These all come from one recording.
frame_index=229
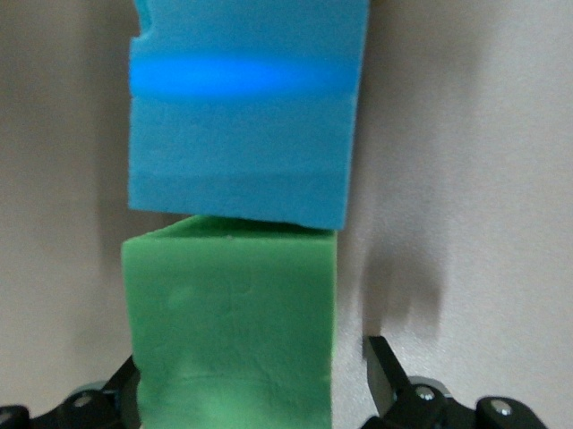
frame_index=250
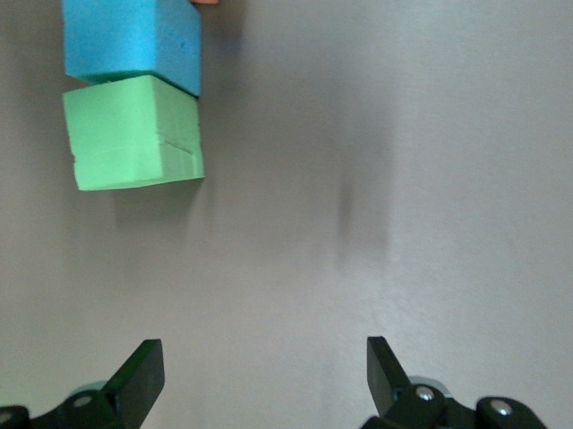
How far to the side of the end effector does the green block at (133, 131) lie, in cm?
left by 7.8
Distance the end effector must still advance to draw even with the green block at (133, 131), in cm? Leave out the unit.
4.7
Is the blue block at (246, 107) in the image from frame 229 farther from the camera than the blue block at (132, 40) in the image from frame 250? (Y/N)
N
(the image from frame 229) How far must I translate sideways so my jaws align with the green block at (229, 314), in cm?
left by 0.6
